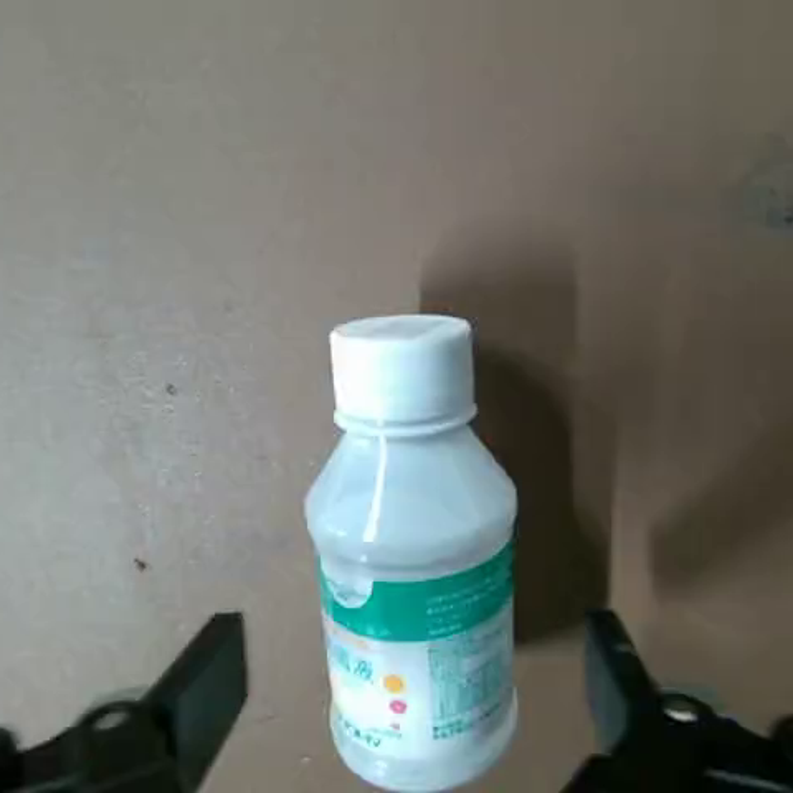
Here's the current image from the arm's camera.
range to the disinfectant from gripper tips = 4 cm
